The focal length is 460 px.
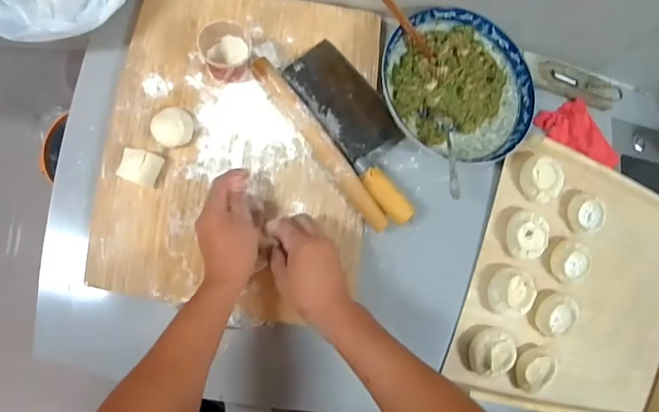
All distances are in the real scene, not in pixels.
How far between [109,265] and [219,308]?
20.2 cm

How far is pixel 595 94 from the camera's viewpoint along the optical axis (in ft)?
2.28

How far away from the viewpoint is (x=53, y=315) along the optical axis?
55.3 cm

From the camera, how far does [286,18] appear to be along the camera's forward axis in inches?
24.80

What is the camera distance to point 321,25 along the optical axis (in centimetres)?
63.1

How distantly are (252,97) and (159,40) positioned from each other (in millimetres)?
166

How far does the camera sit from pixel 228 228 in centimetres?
49.7

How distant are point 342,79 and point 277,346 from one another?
0.38 metres

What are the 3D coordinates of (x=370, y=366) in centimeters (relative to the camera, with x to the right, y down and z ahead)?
(4.4, 16.4, 45.0)

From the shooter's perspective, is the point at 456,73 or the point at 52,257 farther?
the point at 456,73

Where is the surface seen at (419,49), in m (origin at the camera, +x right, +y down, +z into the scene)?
(0.129, -0.218, 0.611)

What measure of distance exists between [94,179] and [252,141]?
0.746ft

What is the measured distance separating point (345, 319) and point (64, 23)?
509 millimetres

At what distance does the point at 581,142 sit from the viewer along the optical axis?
68.3 centimetres

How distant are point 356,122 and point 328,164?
74 mm

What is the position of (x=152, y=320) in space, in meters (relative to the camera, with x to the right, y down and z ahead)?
(-0.230, 0.154, 0.562)

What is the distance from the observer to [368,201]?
59.0 cm

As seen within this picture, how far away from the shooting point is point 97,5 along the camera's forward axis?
1.677 ft

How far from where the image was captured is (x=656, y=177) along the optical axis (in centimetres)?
106.5
